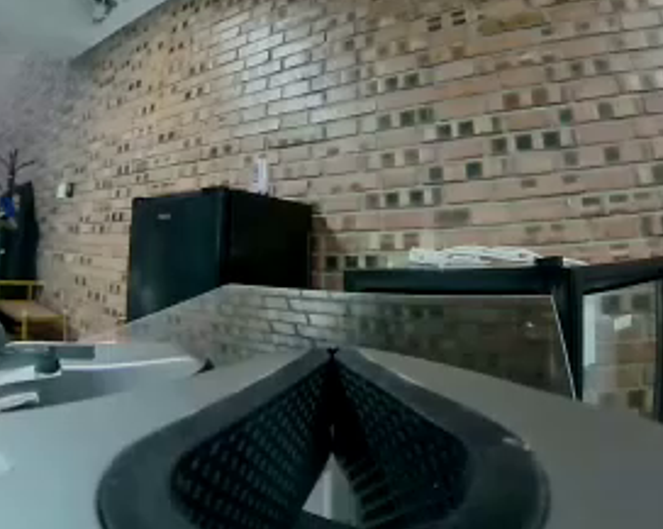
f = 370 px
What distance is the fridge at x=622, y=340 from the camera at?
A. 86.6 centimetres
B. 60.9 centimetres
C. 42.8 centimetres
B
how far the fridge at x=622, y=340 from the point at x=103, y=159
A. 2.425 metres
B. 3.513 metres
A
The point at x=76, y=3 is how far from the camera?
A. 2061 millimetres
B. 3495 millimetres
A
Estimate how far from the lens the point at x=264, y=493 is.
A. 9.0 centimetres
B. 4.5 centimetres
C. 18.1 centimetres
A
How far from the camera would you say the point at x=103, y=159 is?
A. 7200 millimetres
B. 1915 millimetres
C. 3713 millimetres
B
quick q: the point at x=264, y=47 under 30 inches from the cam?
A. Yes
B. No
B
